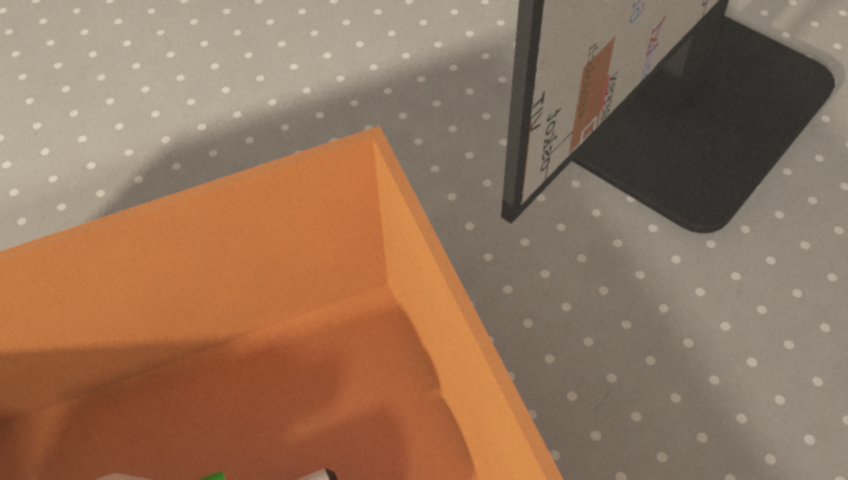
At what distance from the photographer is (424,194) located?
28.78 inches

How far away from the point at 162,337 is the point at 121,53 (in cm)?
32.7

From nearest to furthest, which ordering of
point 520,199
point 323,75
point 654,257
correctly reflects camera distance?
point 520,199
point 654,257
point 323,75

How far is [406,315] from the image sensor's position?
65.2 cm

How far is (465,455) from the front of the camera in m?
0.607

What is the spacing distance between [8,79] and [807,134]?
2.263 feet

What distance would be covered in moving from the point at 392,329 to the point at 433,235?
0.567 feet

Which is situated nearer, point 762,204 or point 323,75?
point 762,204

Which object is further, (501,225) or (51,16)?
(51,16)

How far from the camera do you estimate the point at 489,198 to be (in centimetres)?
72.7

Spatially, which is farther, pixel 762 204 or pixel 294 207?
pixel 762 204

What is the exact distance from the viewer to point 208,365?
25.50 inches

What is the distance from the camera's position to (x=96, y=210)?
729 millimetres

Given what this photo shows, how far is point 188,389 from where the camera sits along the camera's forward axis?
0.638m

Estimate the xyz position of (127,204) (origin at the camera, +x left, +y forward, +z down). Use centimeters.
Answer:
(23.7, 73.2, -2.8)

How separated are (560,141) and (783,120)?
302 mm

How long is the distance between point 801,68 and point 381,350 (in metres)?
0.440

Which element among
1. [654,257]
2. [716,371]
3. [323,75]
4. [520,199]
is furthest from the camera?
[323,75]

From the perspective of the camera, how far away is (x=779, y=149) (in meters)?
0.736

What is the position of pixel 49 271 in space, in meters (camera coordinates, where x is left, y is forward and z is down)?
(0.214, 0.522, 0.018)

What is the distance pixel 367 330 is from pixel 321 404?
2.53 inches

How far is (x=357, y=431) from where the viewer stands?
0.618 m

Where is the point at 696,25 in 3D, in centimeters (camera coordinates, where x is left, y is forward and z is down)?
(-19.0, 63.9, -15.0)
